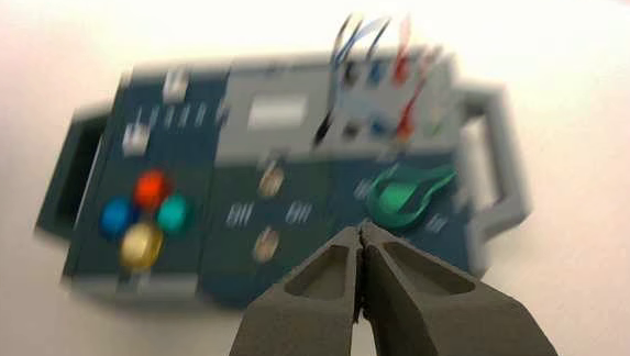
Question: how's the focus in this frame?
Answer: The gripper is fairly sharp, but everything beyond it is blurry.

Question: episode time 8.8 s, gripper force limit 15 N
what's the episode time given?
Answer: 8.8 s

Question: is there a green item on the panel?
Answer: Yes, there is

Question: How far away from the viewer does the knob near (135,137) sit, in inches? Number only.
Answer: 16.6

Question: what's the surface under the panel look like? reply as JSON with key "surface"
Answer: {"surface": "plain, pale, off-white"}

